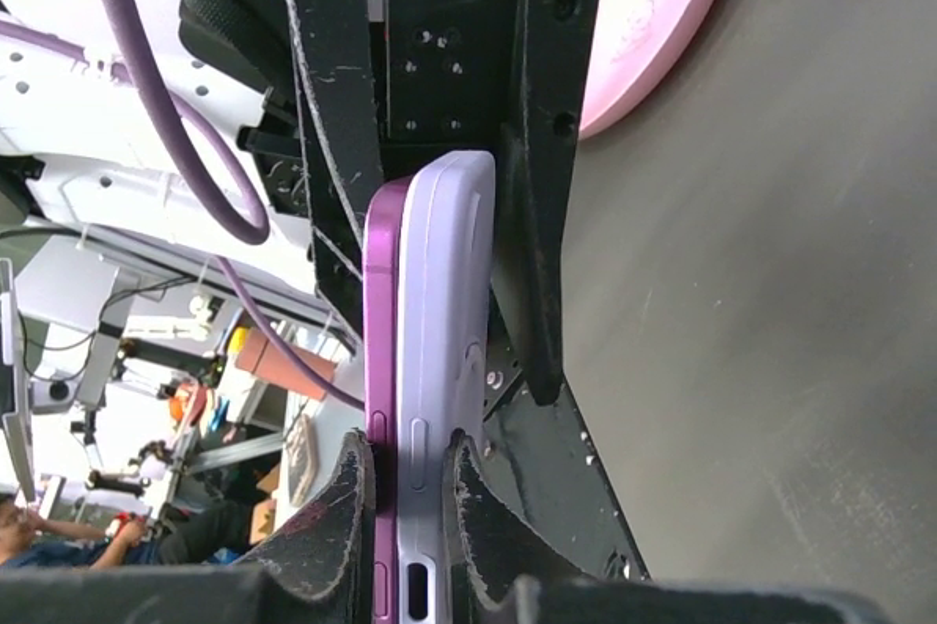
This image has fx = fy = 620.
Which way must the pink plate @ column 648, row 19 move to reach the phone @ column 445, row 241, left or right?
left

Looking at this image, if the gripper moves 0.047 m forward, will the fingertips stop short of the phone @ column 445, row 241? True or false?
false

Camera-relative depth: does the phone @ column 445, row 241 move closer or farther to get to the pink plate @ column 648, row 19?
farther

